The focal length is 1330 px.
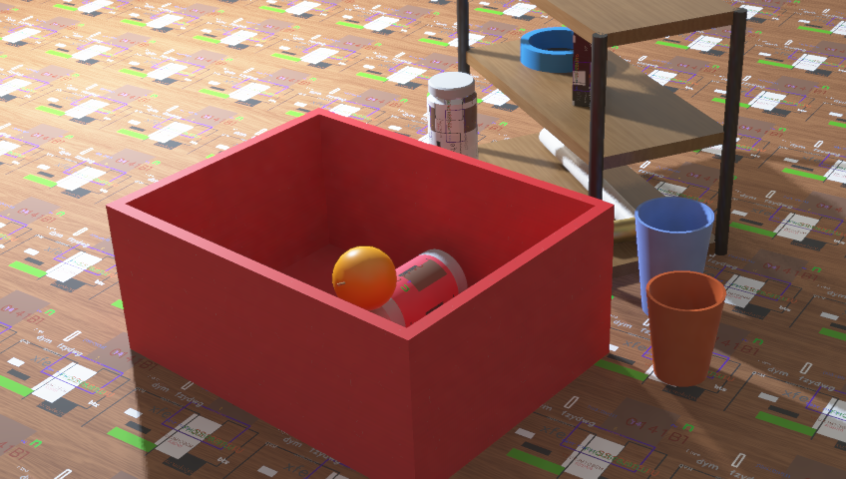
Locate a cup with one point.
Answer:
(671,244)

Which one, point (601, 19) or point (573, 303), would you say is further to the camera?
point (601, 19)

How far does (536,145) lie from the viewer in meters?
1.77

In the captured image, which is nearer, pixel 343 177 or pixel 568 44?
pixel 343 177

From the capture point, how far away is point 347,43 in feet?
7.14

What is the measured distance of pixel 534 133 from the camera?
1839 mm

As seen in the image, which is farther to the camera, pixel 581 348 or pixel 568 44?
pixel 568 44

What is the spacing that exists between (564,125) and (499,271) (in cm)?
36.1

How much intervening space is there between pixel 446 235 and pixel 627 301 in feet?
0.69

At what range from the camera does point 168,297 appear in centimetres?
130.7

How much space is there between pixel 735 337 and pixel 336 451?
442mm

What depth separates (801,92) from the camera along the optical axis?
6.329 feet

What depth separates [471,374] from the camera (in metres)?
1.17

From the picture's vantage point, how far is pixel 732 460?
1.20 meters

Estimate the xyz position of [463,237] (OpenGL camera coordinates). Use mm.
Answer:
(43, 3, -1418)

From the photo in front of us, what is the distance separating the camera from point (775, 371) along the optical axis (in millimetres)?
1319

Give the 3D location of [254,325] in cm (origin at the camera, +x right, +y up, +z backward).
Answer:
(-15.5, -7.9, -122.4)

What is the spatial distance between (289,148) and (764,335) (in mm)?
549
